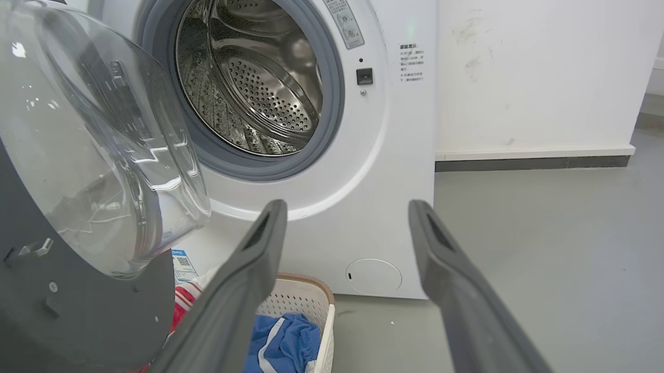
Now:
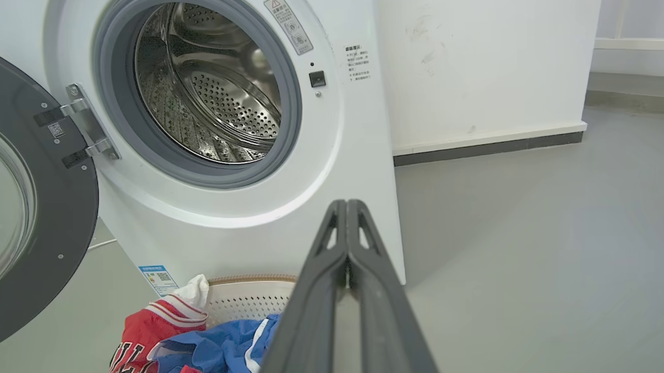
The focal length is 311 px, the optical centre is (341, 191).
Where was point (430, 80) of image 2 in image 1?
[472, 86]
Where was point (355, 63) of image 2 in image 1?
[409, 62]
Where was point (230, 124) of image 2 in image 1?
[262, 114]
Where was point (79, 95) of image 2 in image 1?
[118, 72]
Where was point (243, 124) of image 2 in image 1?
[275, 114]
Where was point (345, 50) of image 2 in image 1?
[400, 48]
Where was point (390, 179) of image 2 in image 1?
[430, 185]
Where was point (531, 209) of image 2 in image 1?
[568, 233]
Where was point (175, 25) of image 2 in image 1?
[218, 8]
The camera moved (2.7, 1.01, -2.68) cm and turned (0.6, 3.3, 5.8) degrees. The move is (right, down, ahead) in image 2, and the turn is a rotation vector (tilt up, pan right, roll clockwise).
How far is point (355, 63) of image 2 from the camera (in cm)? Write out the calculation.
In image 1: (409, 62)
Lens distortion: small
Corrected for the turn = (409, 62) rotated by (-0.6, -3.3, -5.8) degrees = (377, 62)
Disparity in x = 377 − 355 = 22 px
Pixels from centre = 377 − 341 = 36 px
Depth = (focal length × move right − pixels from centre × move ahead) ÷ disparity = (311 × 2.7 − 36 × (-2.68)) ÷ 22 = (839.7 − (-96.48)) ÷ 22 = 936.18 ÷ 22 = 42.6 cm
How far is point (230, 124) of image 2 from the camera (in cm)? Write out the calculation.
In image 1: (262, 114)
Lens distortion: small
Corrected for the turn = (262, 114) rotated by (-0.6, -3.3, -5.8) degrees = (235, 126)
Disparity in x = 235 − 230 = 5 px, too small to triangulate
Depth ≈ 91.3 cm
